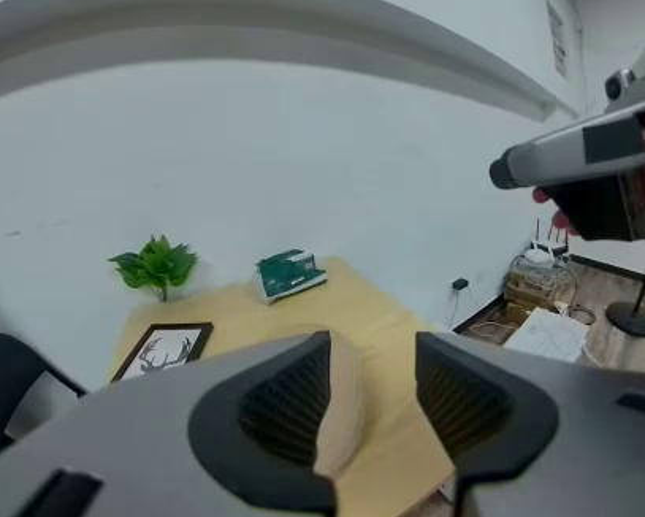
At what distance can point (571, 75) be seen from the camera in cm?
89.3

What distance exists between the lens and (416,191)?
2.763 ft

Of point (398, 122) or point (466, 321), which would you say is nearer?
point (398, 122)

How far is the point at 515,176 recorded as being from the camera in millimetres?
94

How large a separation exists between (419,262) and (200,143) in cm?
89.4

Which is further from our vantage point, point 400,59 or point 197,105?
point 400,59

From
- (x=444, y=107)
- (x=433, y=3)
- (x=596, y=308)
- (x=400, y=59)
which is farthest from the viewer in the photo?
(x=596, y=308)

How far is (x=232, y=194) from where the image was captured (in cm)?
61.6

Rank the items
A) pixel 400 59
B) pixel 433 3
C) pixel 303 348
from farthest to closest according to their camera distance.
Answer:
1. pixel 400 59
2. pixel 433 3
3. pixel 303 348

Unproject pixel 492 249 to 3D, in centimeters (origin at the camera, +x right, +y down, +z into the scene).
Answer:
(100.5, -2.1, 120.8)

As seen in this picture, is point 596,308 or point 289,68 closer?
point 289,68

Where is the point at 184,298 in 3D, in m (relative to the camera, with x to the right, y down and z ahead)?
(-0.373, 0.116, 0.641)

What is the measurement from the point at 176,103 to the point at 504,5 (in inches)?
55.02

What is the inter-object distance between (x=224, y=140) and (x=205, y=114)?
0.261ft

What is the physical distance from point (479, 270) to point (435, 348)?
1.41 metres

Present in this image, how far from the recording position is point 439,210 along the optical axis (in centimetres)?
92.6

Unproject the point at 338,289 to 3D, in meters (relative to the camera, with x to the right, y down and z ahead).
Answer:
(0.039, 0.079, 0.618)

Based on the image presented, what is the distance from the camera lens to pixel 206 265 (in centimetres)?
65.3

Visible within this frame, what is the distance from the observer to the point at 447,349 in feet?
0.29

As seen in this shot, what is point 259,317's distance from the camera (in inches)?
21.54

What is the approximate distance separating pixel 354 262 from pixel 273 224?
312 millimetres

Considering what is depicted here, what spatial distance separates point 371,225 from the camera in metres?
0.81

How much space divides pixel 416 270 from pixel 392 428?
786 millimetres
